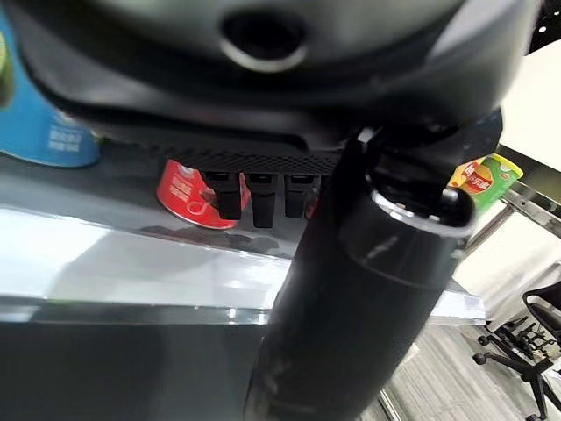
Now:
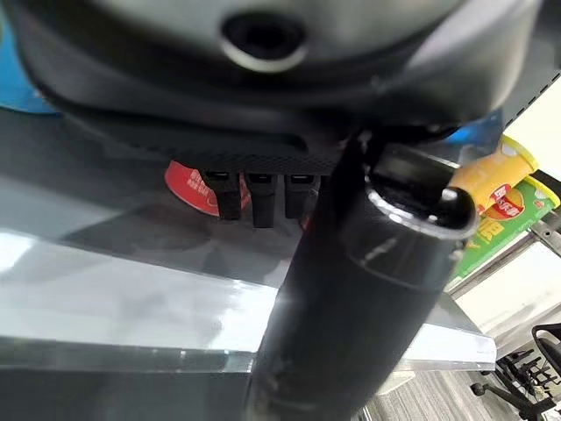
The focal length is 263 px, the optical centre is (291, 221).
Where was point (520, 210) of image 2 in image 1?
[489, 183]
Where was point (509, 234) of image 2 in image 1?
[483, 206]
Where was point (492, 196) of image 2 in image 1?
[463, 173]
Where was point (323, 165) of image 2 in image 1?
on the gripper
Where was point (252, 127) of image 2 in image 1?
on the gripper
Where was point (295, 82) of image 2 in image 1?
on the gripper
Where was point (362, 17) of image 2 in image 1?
on the gripper
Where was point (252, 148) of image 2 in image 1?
on the gripper
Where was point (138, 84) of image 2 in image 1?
on the gripper
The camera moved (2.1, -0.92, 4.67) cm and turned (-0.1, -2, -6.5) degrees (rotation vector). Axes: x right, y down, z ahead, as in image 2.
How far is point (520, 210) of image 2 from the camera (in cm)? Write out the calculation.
Same point in image 1: (489, 183)
Lens distortion: small
With the camera's turn undone = (489, 183) rotated by (0.1, 2, 6.5) degrees = (507, 205)
Shift in x = 507 - 520 = -13 px
Pixels from centre = 507 - 291 = 216 px
Depth = (focal length × move right - pixels from centre × move ahead) / shift = (263 × 2.1 - 216 × 4.67) / (-13) = (552.3 - 1008.72) / (-13) = -456.42 / (-13) = 35.1 cm
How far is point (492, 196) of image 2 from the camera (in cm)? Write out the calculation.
Same point in image 1: (463, 173)
Lens distortion: small
With the camera's turn undone = (463, 173) rotated by (0.1, 2, 6.5) degrees = (481, 192)
Shift in x = 481 - 492 = -11 px
Pixels from centre = 481 - 291 = 190 px
Depth = (focal length × move right - pixels from centre × move ahead) / shift = (263 × 2.1 - 190 × 4.67) / (-11) = (552.3 - 887.3) / (-11) = -335 / (-11) = 30.5 cm
